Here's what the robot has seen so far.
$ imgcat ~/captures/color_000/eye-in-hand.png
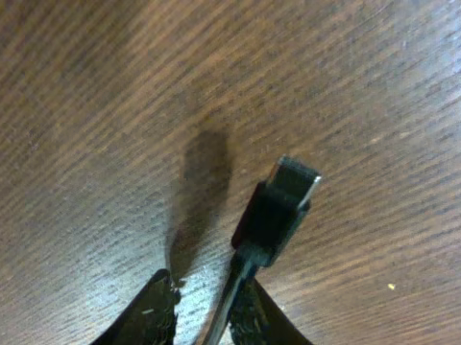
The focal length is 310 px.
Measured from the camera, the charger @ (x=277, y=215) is 77mm away.
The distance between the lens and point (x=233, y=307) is 95mm.
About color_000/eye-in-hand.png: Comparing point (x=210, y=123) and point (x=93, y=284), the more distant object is point (x=93, y=284).
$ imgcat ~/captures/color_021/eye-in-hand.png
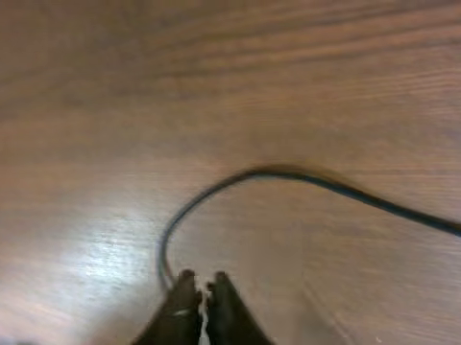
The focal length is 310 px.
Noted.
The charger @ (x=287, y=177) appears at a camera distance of 214mm.
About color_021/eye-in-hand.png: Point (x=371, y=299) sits 208mm from the camera.
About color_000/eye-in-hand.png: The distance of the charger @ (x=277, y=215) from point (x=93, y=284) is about 73mm.
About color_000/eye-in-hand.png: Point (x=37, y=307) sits 116mm from the camera.
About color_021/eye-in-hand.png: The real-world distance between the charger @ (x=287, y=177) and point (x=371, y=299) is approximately 95mm.
